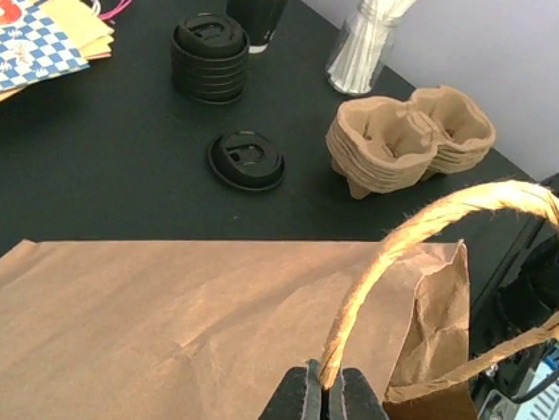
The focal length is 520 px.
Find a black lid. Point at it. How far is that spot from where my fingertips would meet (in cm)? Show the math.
Where the fingertips would meet: at (324, 393), depth ≈ 9.6 cm
Black lid: at (244, 157), depth ≈ 56.6 cm
Ahead = object depth - fingertip depth = 56.6 - 9.6 = 47.0 cm
Right of the fingertips ≈ -8.4 cm
Down from the fingertips ≈ -9.5 cm
Straight-line distance = √(ahead² + right² + down²) = √(47.0² + (-8.4)² + (-9.5)²) = 48.7 cm
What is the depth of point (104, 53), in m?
0.604
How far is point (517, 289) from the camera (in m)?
0.543
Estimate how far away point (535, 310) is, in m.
0.522
